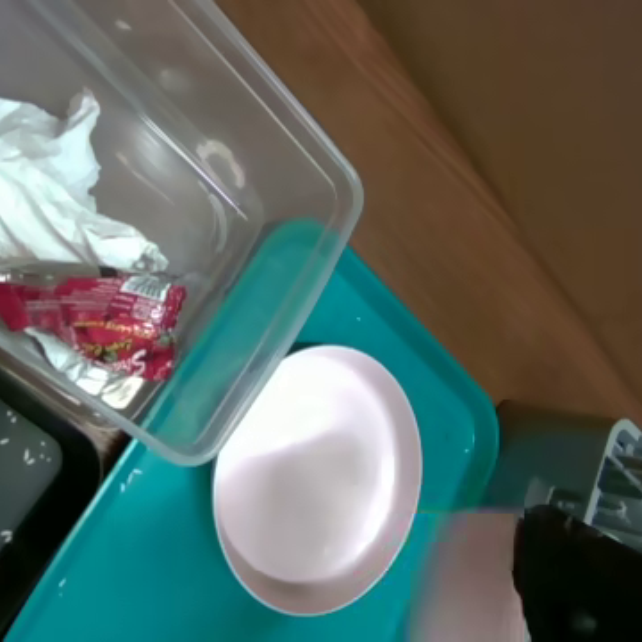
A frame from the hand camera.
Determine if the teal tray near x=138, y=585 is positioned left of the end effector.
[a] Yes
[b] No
a
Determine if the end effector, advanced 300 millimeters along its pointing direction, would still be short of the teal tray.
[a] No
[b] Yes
a
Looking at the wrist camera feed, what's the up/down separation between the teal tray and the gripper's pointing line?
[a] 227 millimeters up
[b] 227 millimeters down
b
